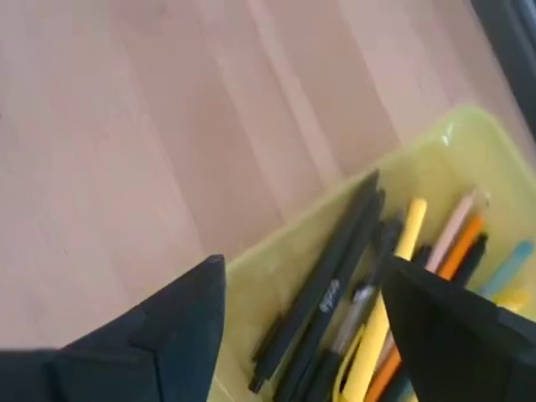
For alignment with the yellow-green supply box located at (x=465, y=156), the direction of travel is right.
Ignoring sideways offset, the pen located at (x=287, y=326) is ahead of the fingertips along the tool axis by 7cm.
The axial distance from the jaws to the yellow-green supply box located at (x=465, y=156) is 15cm.
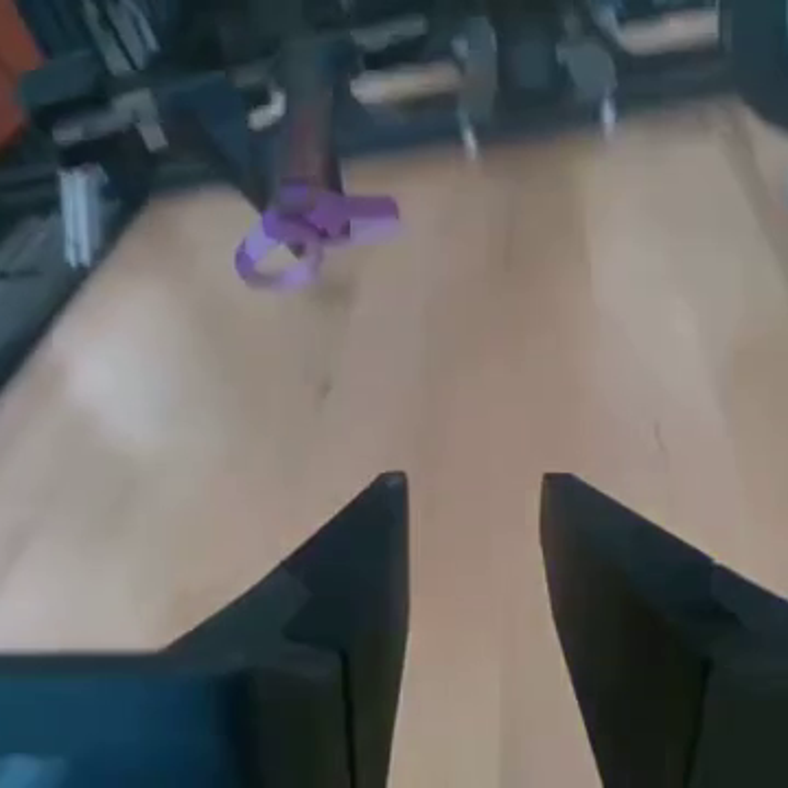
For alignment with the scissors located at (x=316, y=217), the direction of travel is left.
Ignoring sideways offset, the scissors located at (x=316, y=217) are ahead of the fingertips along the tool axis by 20cm.
